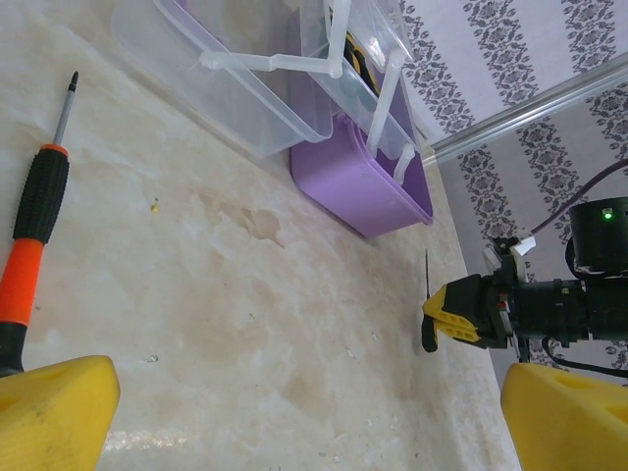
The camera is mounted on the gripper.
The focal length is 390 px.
Q: Find the depth of the case at (363,187). (Unit: metres)
A: 0.326
Q: What is the depth value of pixel (298,305)? (Unit: metres)
A: 0.282
Q: Need to know the nearer one: pixel (211,356) or pixel (405,438).
A: pixel (211,356)
Q: If I'm looking through this camera, how far away is pixel (239,379)? (Unit: metres)
A: 0.215
Q: what is distance of pixel (205,383) to the camera
(Unit: metres)
A: 0.196
